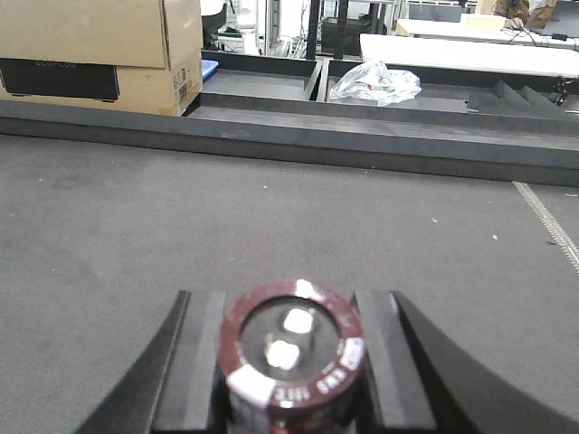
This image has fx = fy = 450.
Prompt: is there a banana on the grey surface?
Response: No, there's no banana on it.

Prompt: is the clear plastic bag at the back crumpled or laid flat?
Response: It's crumpled.

Prompt: does the camera sit more than 0.04 m from the point at (291, 355)
Response: Yes

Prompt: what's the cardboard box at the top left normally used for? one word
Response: Storage

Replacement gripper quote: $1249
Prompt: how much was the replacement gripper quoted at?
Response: $1249

